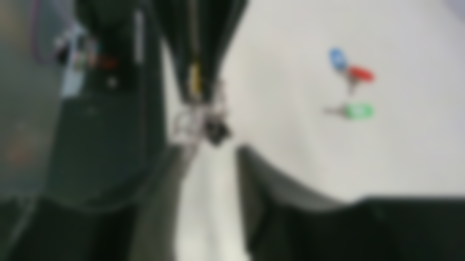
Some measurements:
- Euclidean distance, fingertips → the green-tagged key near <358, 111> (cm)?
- ~39.2 cm.
